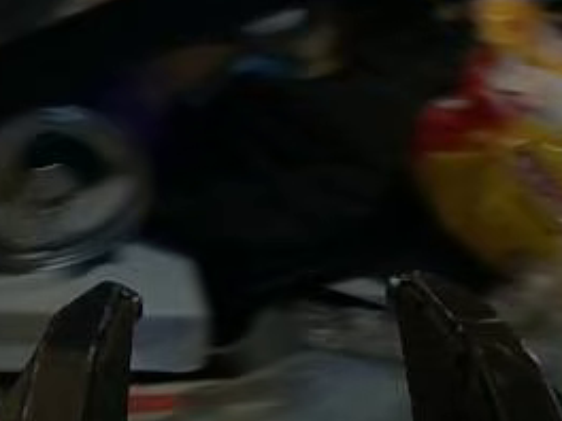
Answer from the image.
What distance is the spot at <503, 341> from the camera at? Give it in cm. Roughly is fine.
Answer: ~9cm
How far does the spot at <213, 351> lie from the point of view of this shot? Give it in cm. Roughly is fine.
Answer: ~23cm
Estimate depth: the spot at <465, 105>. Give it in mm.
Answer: ~237mm
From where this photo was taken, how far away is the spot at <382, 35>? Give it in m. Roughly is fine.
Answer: ~0.39m
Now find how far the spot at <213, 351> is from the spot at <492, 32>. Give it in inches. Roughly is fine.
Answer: ~5in
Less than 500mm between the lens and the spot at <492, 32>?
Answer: yes
